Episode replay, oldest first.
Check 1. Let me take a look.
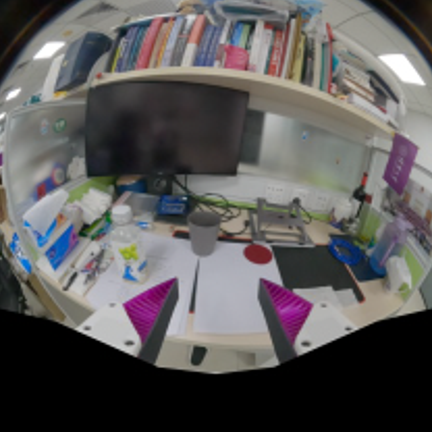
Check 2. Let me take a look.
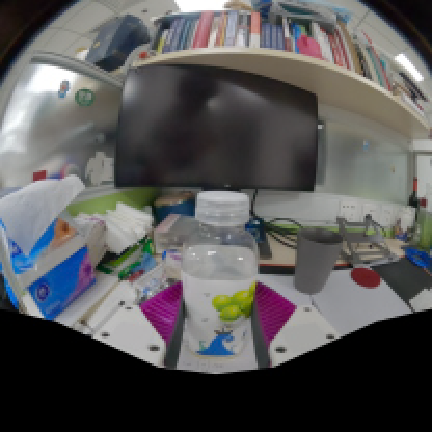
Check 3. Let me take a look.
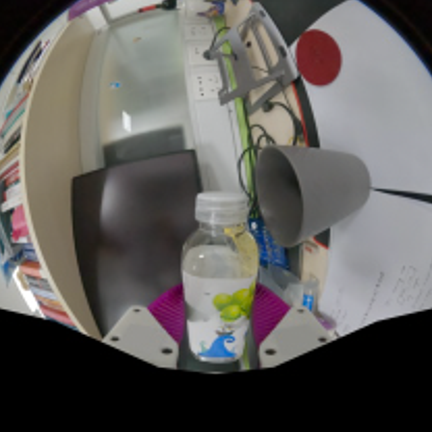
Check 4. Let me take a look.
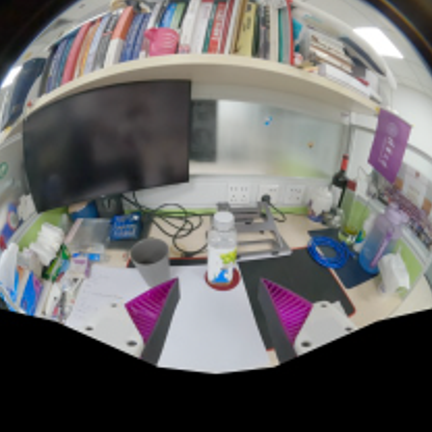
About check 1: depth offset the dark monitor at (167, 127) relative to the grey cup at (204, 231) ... 8.9 centimetres
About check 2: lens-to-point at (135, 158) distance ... 38.7 centimetres
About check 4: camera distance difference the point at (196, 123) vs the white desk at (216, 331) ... 22.1 centimetres
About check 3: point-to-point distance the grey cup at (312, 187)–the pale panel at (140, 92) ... 49.8 centimetres
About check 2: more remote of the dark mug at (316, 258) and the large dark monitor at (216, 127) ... The large dark monitor
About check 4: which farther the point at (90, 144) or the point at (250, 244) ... The point at (250, 244)
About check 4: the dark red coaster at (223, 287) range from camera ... 40.5 centimetres
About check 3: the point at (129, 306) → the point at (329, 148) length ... 45.3 centimetres
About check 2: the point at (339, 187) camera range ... 53.3 centimetres
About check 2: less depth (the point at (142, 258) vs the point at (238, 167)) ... The point at (142, 258)
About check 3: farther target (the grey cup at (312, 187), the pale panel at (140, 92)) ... The pale panel
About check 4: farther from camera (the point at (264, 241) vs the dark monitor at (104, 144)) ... The point at (264, 241)
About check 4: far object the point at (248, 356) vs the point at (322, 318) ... The point at (248, 356)
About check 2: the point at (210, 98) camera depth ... 37.3 centimetres
